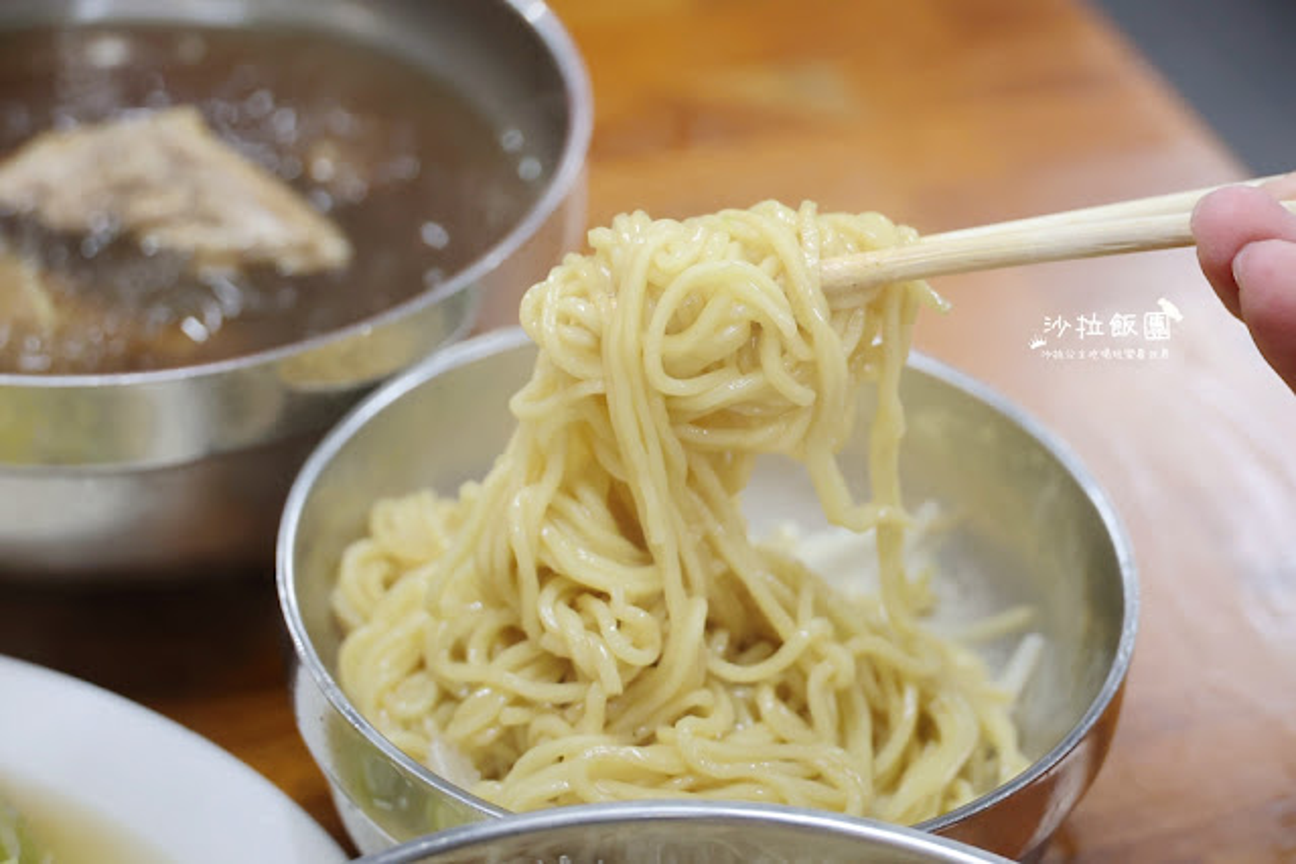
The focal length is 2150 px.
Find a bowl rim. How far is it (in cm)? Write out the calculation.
Location: (520, 339)
Opposite edges: (276, 540), (1134, 601)
Span in the image = sqrt((1134 - 276)^2 + (601 - 540)^2) = 860 px
True span: about 15.2 cm
Depth = focal length * true span / span in the image = 2150 * 15.2 / 860 = 38.0 cm
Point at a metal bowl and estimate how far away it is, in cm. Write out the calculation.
Location: (942, 465)
Opposite edges: (278, 556), (1136, 593)
Span in the image = sqrt((1136 - 278)^2 + (593 - 556)^2) = 859 px
True span: about 15.4 cm
Depth = focal length * true span / span in the image = 2150 * 15.4 / 859 = 38.5 cm
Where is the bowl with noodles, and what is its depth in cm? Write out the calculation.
Location: (704, 562)
Opposite edges: (278, 550), (1130, 574)
Span in the image = sqrt((1130 - 278)^2 + (574 - 550)^2) = 852 px
True span: about 14.5 cm
Depth = focal length * true span / span in the image = 2150 * 14.5 / 852 = 36.6 cm
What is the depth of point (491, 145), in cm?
48.6
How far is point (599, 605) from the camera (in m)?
0.359
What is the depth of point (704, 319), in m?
0.340
